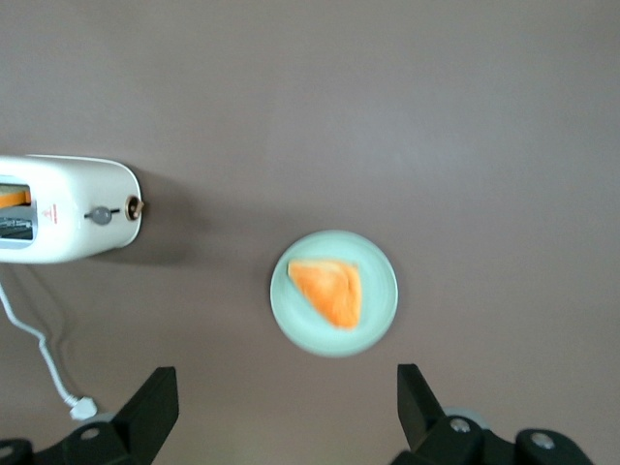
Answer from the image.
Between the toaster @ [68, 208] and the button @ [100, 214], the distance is 0.03m.
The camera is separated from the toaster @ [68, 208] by 0.44m.
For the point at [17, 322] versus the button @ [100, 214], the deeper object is the point at [17, 322].
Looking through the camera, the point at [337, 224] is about 0.58m away.
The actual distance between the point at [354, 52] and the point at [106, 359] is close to 0.65m.
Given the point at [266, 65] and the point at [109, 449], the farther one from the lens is the point at [266, 65].
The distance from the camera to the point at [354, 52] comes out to 0.54m.
